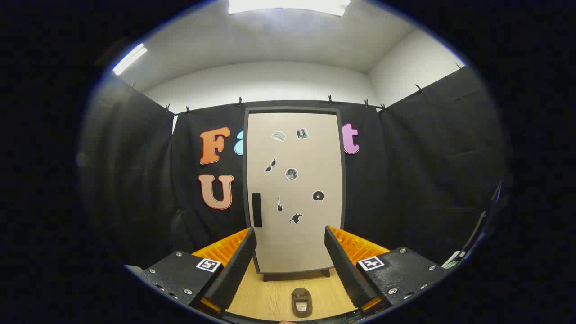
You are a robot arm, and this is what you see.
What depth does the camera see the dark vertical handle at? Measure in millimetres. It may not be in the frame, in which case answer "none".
365

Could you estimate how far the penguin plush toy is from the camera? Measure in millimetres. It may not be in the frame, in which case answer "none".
none

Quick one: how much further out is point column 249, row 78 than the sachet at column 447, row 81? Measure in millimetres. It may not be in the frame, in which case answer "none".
none

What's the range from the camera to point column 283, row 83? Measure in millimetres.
1243

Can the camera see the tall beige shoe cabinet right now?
Yes.

